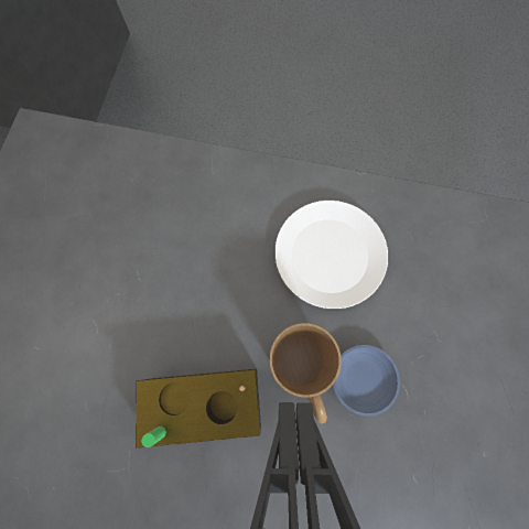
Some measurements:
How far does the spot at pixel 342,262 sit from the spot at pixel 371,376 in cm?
about 15 cm
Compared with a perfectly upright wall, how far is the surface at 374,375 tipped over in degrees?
about 89 degrees
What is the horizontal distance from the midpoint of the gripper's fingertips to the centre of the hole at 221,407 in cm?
about 7 cm
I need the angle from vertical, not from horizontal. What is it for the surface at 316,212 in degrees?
about 58 degrees
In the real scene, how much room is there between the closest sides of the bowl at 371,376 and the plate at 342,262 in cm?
about 5 cm
